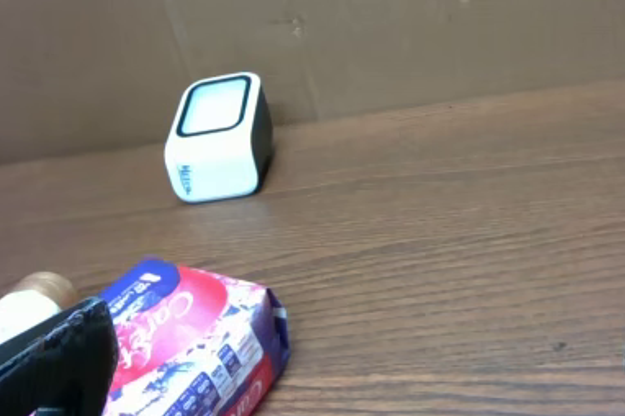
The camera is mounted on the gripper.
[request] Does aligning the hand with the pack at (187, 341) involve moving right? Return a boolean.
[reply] false
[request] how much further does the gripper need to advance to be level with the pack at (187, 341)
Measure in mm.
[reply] Around 137 mm forward.
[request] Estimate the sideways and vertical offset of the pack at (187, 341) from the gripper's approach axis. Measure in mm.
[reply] The gripper should go 97 mm left and 145 mm down.
